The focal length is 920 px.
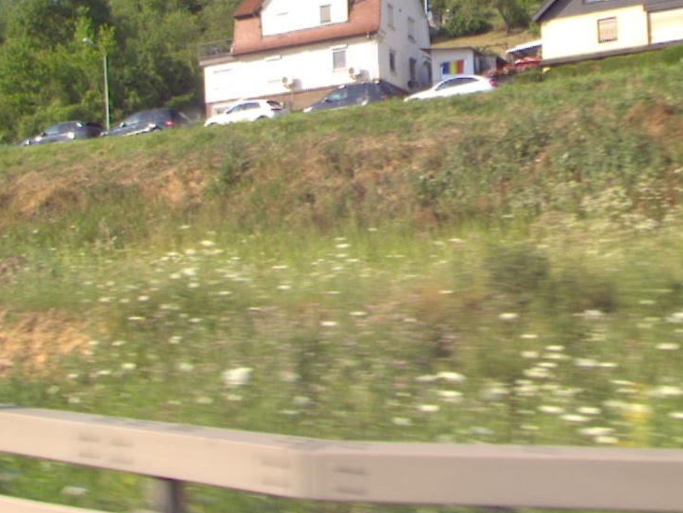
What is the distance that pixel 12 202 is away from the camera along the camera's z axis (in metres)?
35.2

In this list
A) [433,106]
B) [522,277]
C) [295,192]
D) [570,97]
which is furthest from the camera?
[433,106]

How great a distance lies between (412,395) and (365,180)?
19780 millimetres

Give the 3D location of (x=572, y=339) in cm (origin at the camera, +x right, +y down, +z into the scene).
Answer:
(194, 66, 760)

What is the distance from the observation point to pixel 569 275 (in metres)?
8.57

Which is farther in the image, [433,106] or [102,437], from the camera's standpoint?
[433,106]

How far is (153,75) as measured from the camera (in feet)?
253

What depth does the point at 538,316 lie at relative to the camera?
8189mm

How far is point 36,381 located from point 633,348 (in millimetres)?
6127

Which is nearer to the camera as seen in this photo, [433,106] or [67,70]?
[433,106]

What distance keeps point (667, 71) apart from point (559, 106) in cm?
476

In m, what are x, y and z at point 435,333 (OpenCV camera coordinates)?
(0.86, 0.67, 8.31)

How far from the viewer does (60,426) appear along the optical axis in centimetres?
918

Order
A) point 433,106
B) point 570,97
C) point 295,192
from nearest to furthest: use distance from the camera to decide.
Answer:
point 295,192 < point 570,97 < point 433,106

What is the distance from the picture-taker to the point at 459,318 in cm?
861

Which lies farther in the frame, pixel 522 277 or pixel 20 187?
pixel 20 187

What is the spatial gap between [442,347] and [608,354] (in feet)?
5.69

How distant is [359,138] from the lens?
31248 millimetres

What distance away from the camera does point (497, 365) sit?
303 inches

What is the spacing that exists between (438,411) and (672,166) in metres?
16.6

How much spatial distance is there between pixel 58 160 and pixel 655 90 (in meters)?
23.7

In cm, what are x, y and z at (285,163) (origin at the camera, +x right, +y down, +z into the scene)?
(-176, -289, 3017)

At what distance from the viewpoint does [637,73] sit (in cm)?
2972
